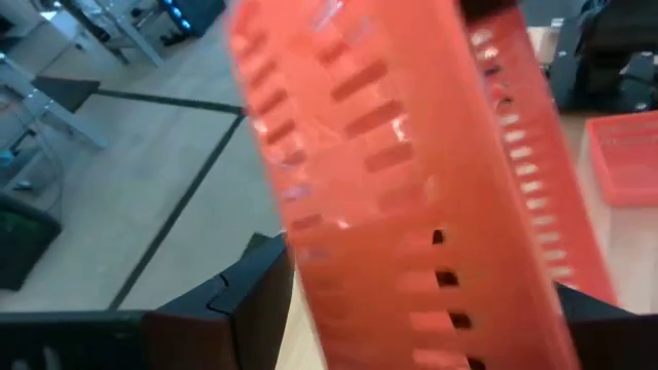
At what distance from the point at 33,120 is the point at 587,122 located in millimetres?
3043

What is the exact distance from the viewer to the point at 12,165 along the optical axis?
105.26 inches

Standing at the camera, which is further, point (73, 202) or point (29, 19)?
point (29, 19)

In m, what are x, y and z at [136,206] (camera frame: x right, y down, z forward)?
(-1.264, 0.114, 2.132)

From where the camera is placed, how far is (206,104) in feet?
8.060

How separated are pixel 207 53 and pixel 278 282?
3.206 metres

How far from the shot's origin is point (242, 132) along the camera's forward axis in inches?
84.54

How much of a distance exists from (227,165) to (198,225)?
39.9 cm

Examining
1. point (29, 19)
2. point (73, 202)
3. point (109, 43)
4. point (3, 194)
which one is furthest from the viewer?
point (29, 19)

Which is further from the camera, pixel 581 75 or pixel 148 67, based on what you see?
pixel 148 67

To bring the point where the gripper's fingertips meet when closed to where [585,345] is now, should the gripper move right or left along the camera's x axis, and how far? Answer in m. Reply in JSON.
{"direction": "right", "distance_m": 0.028}

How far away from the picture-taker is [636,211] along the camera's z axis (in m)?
0.415

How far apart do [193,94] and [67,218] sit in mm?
1260

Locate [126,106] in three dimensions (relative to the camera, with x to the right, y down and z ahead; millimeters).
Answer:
(-1785, -713, 2869)

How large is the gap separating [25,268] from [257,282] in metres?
2.879

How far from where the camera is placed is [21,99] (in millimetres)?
2225

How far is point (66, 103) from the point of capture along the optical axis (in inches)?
131.32

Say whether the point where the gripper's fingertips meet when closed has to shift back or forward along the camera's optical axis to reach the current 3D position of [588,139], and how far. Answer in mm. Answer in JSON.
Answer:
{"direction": "forward", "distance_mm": 374}

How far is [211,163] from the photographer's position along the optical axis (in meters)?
2.087

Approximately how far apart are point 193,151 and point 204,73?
85.5cm

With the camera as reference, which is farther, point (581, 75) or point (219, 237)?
point (219, 237)

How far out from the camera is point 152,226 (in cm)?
197.6

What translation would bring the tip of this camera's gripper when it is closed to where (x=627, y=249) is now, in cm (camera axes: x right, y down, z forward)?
(34.7, 5.5, 28.8)

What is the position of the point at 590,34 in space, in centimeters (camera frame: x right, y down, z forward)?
(33.8, -20.1, 43.0)

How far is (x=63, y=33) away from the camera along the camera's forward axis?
441.2 cm

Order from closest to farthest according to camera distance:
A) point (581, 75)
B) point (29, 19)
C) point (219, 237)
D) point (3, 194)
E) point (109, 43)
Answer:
1. point (581, 75)
2. point (219, 237)
3. point (3, 194)
4. point (109, 43)
5. point (29, 19)

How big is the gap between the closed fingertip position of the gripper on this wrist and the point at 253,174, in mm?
1859
